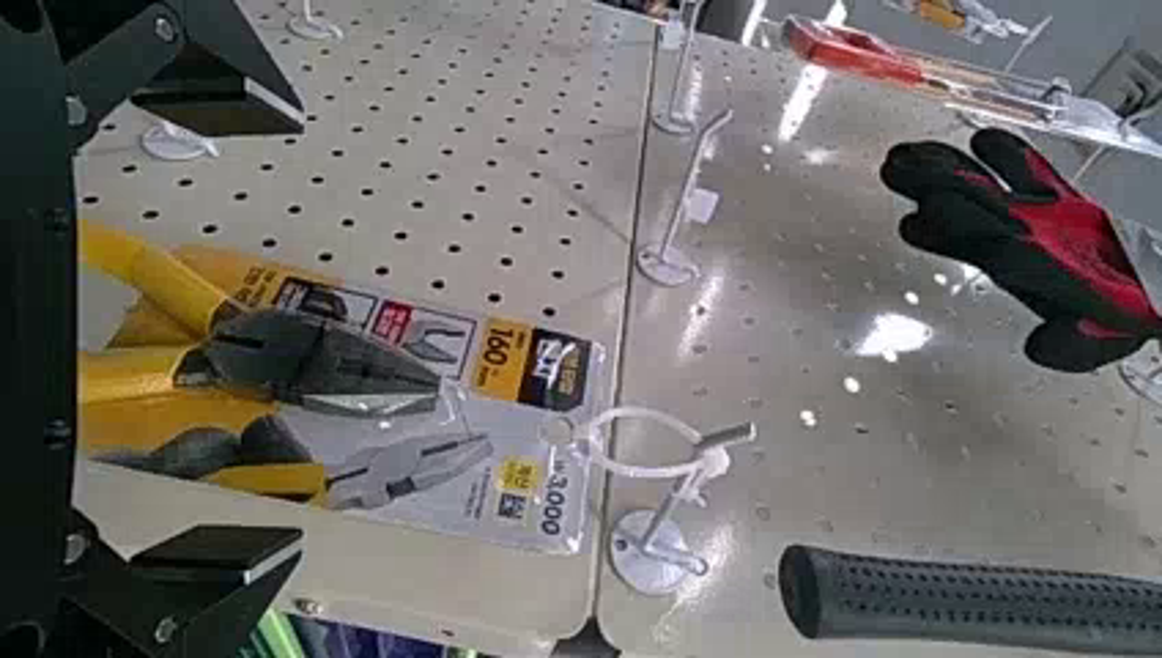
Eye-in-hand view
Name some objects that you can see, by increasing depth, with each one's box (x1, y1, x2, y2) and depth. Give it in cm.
- yellow pliers: [79, 222, 438, 496], 15.4 cm
- black rubber handle: [778, 546, 1162, 655], 15.6 cm
- red black glove: [880, 129, 1162, 373], 27.3 cm
- white metal hook: [636, 107, 734, 288], 34.8 cm
- red handled tool: [784, 16, 926, 85], 38.8 cm

